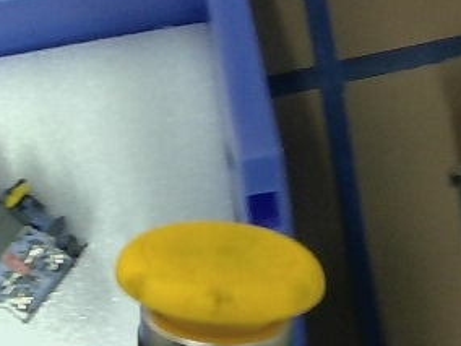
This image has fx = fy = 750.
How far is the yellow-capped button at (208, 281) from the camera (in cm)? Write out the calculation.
Physical span ≈ 3.9 cm
Edge pixels: (119, 281), (323, 281)
Span in the image = 323 − 119 = 204 px
Depth = focal length × physical span ÷ span in the image = 750 × 3.9 ÷ 204 = 14.3 cm
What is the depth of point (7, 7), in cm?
28.4
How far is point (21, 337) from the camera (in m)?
0.332
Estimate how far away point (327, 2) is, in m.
0.332
